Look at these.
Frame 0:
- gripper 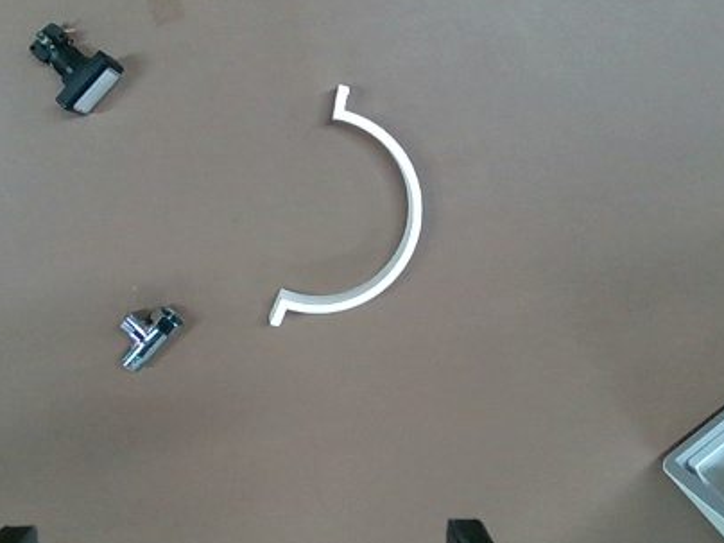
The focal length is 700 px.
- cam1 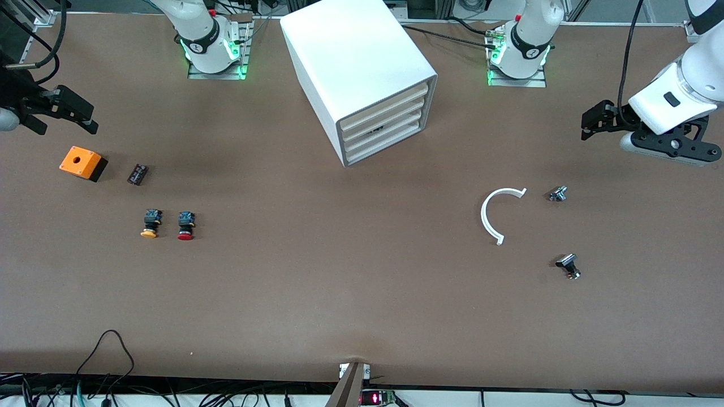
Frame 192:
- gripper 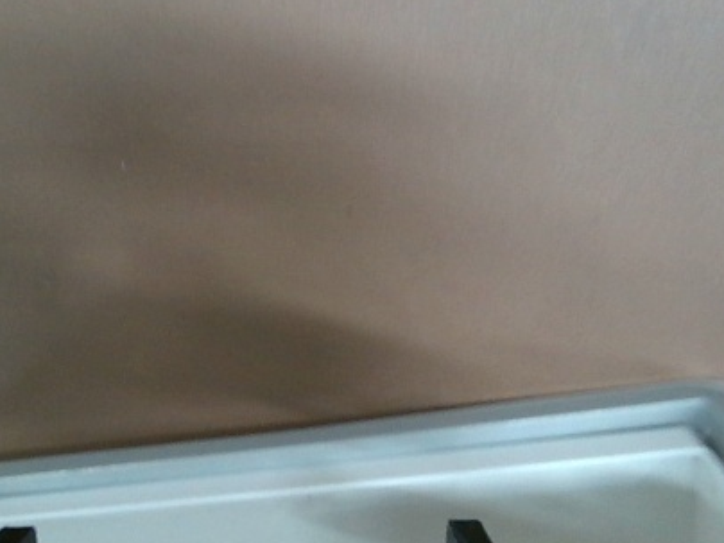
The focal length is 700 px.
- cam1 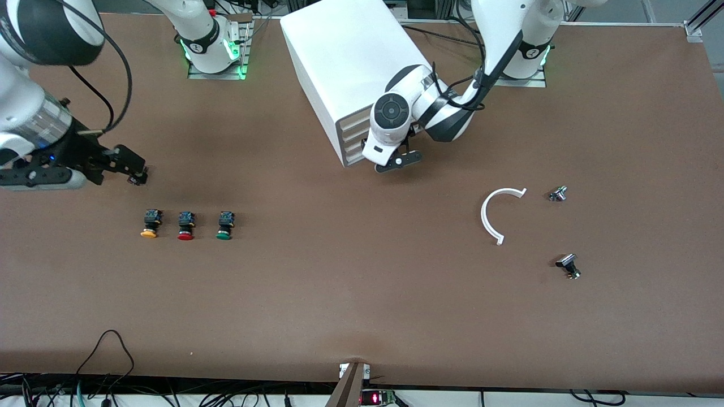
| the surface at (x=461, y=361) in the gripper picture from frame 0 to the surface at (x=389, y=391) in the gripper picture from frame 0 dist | 6.5 cm. |
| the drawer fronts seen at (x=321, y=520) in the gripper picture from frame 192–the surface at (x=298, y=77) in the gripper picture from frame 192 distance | 13.1 cm. |
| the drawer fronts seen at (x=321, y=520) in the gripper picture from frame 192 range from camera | 21.1 cm. |
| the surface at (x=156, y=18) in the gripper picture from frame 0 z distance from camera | 51.6 cm. |
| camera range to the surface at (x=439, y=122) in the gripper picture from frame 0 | 55.5 cm. |
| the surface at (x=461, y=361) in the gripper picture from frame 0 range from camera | 59.5 cm. |
